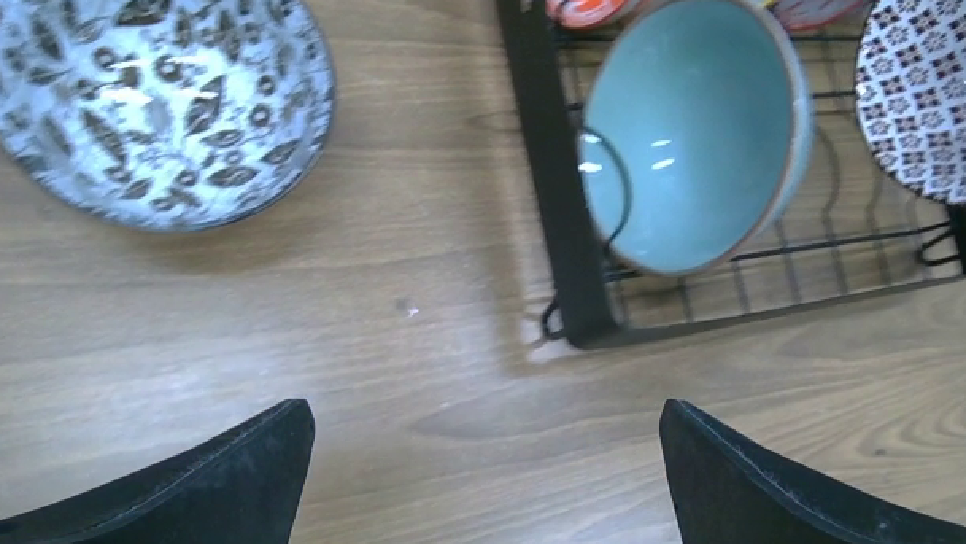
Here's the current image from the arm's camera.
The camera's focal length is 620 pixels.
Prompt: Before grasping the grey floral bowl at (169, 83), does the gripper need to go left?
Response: yep

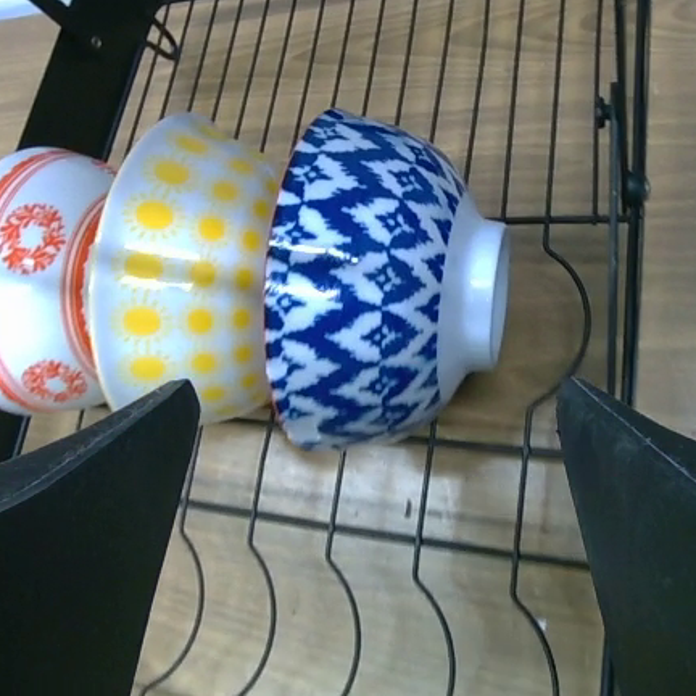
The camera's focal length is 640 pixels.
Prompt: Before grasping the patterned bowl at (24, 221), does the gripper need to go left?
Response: yep

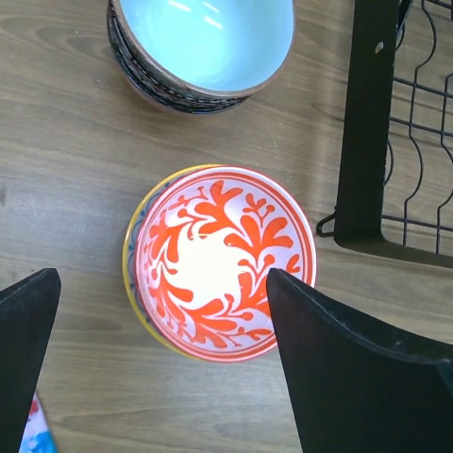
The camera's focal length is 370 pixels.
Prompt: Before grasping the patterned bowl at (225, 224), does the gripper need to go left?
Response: nope

